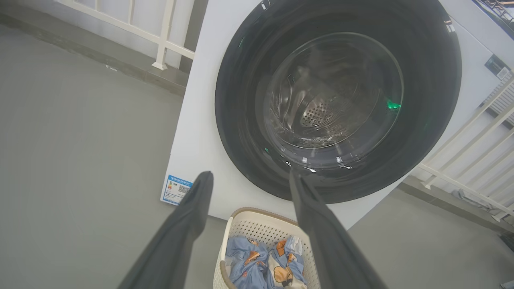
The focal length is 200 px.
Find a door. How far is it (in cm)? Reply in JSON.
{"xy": [241, 121], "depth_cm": 42.0}
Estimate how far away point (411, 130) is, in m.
0.429
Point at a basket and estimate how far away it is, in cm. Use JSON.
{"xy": [257, 218], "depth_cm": 57.8}
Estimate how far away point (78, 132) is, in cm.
67.4
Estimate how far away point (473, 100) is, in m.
0.410
